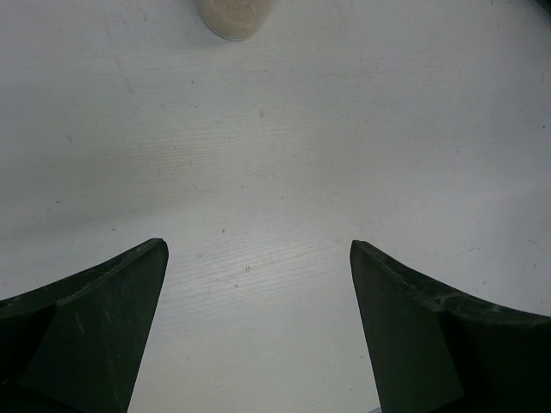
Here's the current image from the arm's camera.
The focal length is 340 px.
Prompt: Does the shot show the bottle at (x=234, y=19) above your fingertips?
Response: Yes.

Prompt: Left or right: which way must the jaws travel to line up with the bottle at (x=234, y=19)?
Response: Left.

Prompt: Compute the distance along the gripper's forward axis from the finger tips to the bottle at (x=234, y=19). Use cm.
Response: 21.7 centimeters.

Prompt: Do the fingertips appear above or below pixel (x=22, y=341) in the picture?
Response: Above.

